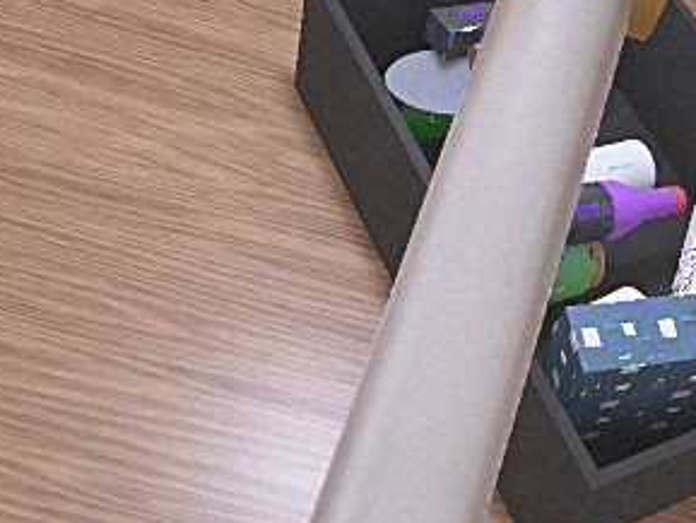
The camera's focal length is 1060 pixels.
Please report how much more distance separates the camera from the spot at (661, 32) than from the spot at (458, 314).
Estimated 90.1 centimeters.
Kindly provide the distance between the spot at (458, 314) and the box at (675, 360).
About 57.2 centimeters apart.
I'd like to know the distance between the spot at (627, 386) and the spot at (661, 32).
Straight line: 52.7 centimeters.
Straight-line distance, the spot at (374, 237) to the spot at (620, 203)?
Straight line: 25.7 centimeters.
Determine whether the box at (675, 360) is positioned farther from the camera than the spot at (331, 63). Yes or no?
No
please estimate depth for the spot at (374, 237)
Its depth is about 111.2 centimeters.
